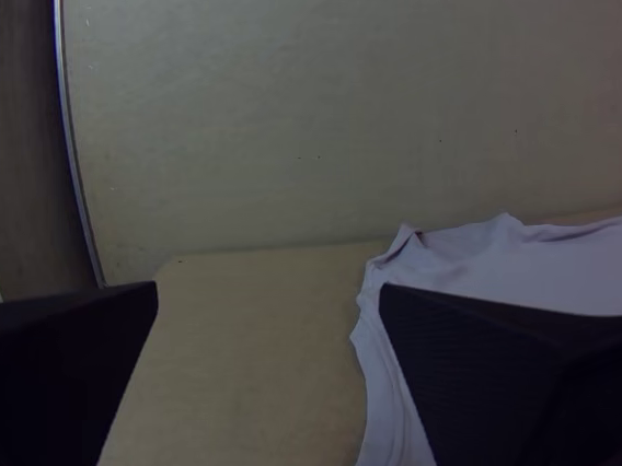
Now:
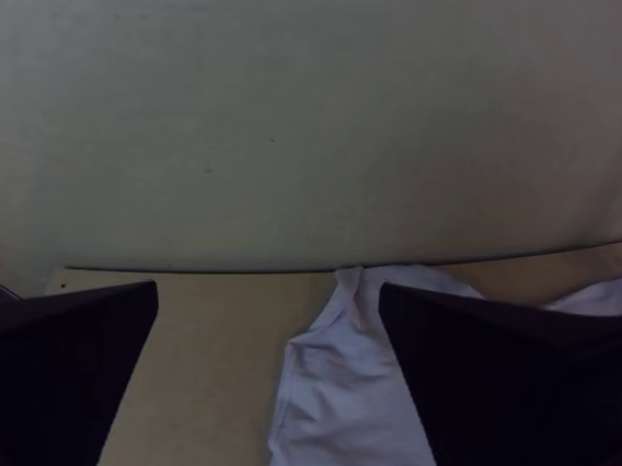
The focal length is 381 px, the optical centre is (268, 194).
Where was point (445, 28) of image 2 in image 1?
[433, 24]
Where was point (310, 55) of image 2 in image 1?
[353, 50]
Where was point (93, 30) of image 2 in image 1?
[218, 43]
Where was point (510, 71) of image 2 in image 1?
[489, 45]
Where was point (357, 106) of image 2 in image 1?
[389, 82]
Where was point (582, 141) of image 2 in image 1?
[571, 93]
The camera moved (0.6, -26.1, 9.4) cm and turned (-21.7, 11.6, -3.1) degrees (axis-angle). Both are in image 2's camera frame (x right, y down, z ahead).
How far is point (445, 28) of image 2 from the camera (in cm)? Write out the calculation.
Same point in image 1: (433, 24)
Lens distortion: too large to triangulate
Depth by eye ≈ 31.3 cm
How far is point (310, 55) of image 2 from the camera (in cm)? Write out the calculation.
Same point in image 1: (353, 50)
Lens distortion: too large to triangulate
Depth by eye ≈ 32.6 cm
